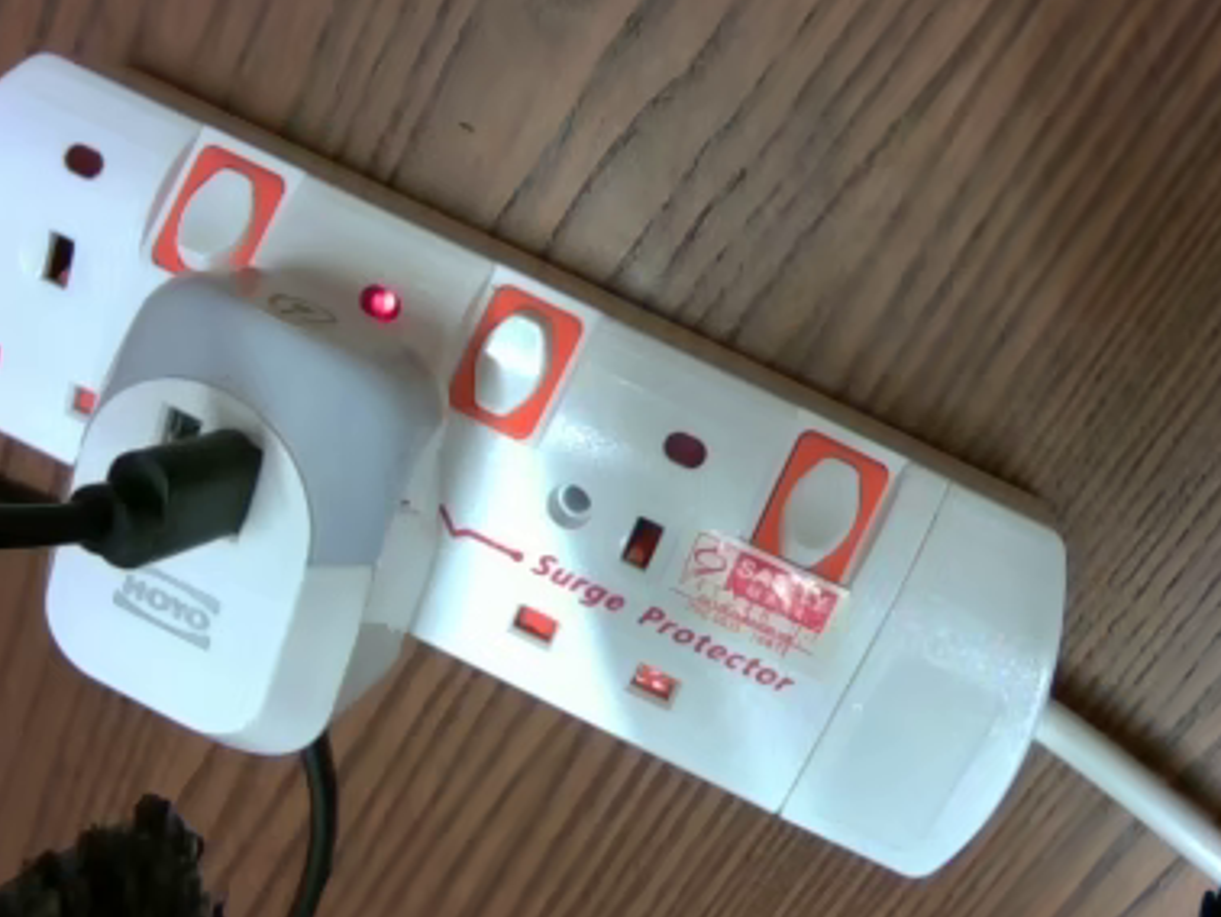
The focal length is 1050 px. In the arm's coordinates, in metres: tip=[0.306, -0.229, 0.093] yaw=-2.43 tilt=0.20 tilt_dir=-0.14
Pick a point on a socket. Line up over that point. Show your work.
Socket: at (683, 556)
Where the gripper would land: (802, 577)
Offset right in the image ≈ -0.019 m
Offset up in the image ≈ 0.002 m
Image right, in the arm's axes = (cos(yaw), sin(yaw)) = (cos(-2.43), sin(-2.43)) = (-0.757, -0.653)
Image up, in the arm's axes = (-sin(yaw), cos(yaw)) = (0.653, -0.757)
Move = offset right × image right + offset up × image up = -0.019 × (-0.757, -0.653) + 0.002 × (0.653, -0.757) = (0.016, 0.011) m
Target = tip + move = (0.306, -0.229) + (0.016, 0.011) = (0.322, -0.218) m
Distance to move = √(0.016² + 0.011²) = 0.019 m
Already lined up (within 0.02 m)? 0.019 < 0.02, so yes
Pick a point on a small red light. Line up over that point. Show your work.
Small red light: at (382, 305)
Where the gripper would land: (802, 577)
Offset right in the image ≈ -0.070 m
Offset up in the image ≈ 0.042 m
Image right, in the arm's axes = (cos(yaw), sin(yaw)) = (cos(-2.43), sin(-2.43)) = (-0.757, -0.653)
Image up, in the arm's axes = (-sin(yaw), cos(yaw)) = (0.653, -0.757)
Move = offset right × image right + offset up × image up = -0.070 × (-0.757, -0.653) + 0.042 × (0.653, -0.757) = (0.080, 0.014) m
Target = tip + move = (0.306, -0.229) + (0.080, 0.014) = (0.386, -0.215) m
Distance to move = √(0.080² + 0.014²) = 0.081 m
Already lined up (within 0.02 m)? 0.081 ≥ 0.02, so no
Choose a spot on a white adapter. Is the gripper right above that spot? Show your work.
White adapter: at (234, 556)
Where the gripper would land: (802, 577)
Offset right in the image ≈ -0.077 m
Offset up in the image ≈ 0.011 m
Image right, in the arm's axes = (cos(yaw), sin(yaw)) = (cos(-2.43), sin(-2.43)) = (-0.757, -0.653)
Image up, in the arm's axes = (-sin(yaw), cos(yaw)) = (0.653, -0.757)
Move = offset right × image right + offset up × image up = -0.077 × (-0.757, -0.653) + 0.011 × (0.653, -0.757) = (0.065, 0.042) m
Target = tip + move = (0.306, -0.229) + (0.065, 0.042) = (0.371, -0.187) m
Distance to move = √(0.065² + 0.042²) = 0.077 m
Lined up (within 0.02 m)? 0.077 ≥ 0.02, so no
